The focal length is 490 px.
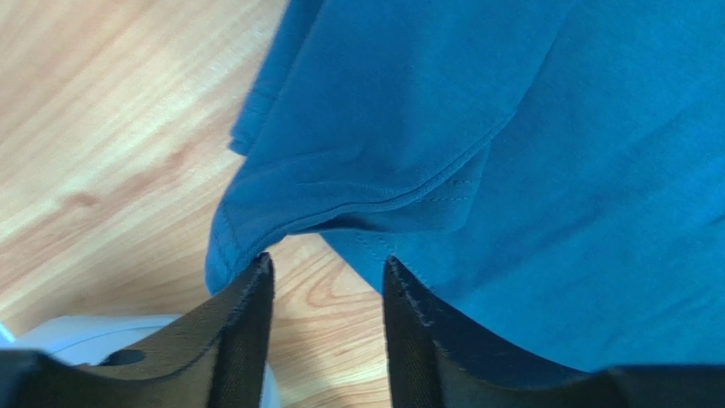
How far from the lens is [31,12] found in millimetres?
181

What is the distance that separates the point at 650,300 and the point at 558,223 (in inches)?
1.85

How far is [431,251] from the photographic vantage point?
18.8 centimetres

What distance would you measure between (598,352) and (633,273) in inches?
1.45

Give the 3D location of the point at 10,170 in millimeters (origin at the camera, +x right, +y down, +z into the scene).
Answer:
(-165, -16, 215)

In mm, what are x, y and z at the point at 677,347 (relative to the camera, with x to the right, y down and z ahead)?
(119, 54, 190)

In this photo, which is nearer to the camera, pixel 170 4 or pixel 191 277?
pixel 170 4

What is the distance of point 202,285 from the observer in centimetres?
22.2

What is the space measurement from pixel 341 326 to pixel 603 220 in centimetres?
11.4

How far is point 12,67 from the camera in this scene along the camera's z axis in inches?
7.56

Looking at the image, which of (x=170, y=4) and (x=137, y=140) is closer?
(x=170, y=4)

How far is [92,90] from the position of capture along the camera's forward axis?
19.0cm

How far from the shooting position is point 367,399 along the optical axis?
23.3 centimetres

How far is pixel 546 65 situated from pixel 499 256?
0.070 m

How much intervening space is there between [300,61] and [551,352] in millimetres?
149

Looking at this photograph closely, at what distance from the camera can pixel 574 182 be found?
0.170 m

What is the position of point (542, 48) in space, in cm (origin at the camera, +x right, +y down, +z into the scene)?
(5.5, -4.8, 15.2)

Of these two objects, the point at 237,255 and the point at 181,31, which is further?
the point at 181,31

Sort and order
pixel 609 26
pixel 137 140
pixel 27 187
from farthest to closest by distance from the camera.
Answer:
pixel 27 187 > pixel 137 140 > pixel 609 26

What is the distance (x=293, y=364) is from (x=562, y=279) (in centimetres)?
12.8

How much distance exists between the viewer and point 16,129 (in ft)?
0.671

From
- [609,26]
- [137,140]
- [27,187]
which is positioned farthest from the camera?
[27,187]

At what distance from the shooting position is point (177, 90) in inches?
7.25
